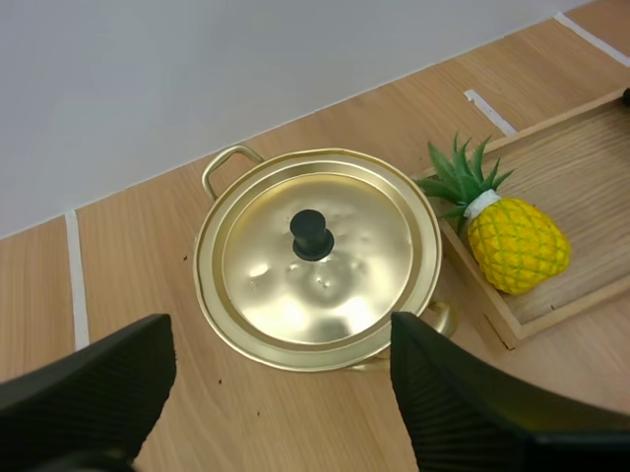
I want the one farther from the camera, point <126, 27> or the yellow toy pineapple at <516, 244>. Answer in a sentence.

Measured from the camera, the farther of point <126, 27> and the yellow toy pineapple at <516, 244> is point <126, 27>.

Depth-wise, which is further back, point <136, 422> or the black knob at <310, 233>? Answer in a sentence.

Given point <136, 422> and the black knob at <310, 233>, the farther one from the lens is the black knob at <310, 233>.

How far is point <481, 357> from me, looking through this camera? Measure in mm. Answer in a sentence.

Measured from the camera, point <481, 357> is 283 mm away.

